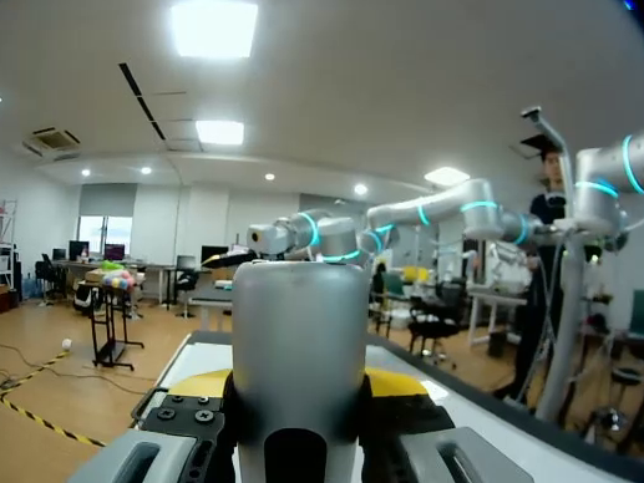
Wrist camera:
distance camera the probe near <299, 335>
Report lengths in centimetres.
Depth: 7.5 cm.
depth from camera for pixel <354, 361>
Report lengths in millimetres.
About 82 mm from the camera.
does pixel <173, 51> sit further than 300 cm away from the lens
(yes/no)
No
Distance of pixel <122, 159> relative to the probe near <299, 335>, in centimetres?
Around 475.8 cm.
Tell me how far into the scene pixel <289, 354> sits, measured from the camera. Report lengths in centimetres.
About 7.5 cm.
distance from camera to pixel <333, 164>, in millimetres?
Depth: 4215 mm.
